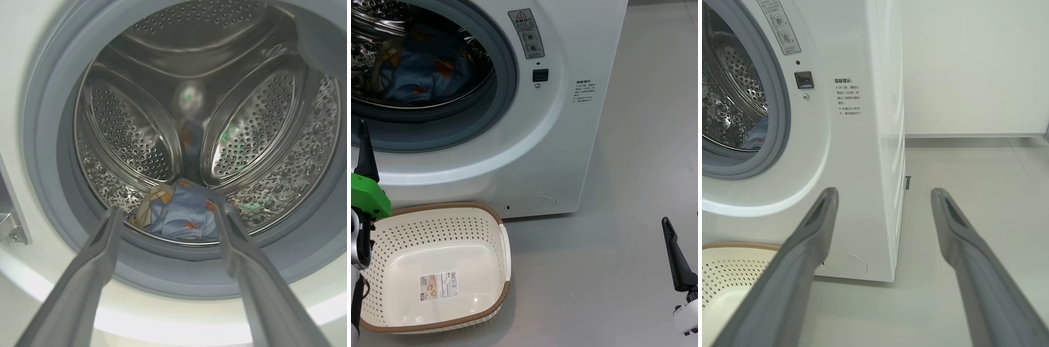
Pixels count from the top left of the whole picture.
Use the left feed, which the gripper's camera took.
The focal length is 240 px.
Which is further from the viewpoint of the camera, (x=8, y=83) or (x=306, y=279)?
(x=306, y=279)

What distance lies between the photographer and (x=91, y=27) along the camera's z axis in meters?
0.156

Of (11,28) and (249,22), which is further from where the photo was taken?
(249,22)

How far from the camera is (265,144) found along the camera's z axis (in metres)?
0.555

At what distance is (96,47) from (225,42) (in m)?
0.339

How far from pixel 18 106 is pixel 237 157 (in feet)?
1.574

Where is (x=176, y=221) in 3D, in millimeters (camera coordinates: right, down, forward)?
(5, 82, 395)

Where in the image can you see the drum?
(144,135)

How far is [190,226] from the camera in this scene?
0.389 m

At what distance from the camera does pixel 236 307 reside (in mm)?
300

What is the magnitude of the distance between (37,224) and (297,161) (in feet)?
1.554

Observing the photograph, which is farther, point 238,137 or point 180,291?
point 238,137

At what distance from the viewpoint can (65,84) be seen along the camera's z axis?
0.173 m

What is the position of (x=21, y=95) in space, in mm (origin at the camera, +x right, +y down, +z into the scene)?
(-114, -59, 173)

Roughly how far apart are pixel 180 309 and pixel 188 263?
7.2 centimetres

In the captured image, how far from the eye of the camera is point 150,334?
32.5 centimetres

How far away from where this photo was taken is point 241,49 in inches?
17.30

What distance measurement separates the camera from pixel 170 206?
0.409 m
